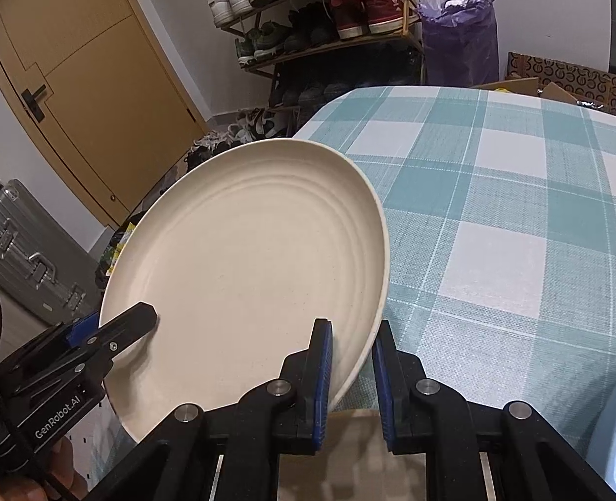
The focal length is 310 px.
- Taking the spot at pixel x=314, y=413 as the reference, how far behind it is the spot at pixel x=504, y=48 in depth? I need it in inches. Roughly is fine.
- about 23 inches
- What is the depth value of the bench at pixel x=532, y=209? I need it in inches. Roughly is fine.
- about 8 inches
- How long would a straight line from the spot at pixel x=179, y=176 to the bench at pixel x=532, y=209 be? I need it in inches. Roughly is fine.
- about 68 inches
- Can you measure the spot at pixel x=423, y=199 to the spot at pixel x=314, y=413? I need it in inches. Roughly is fine.
- about 9 inches
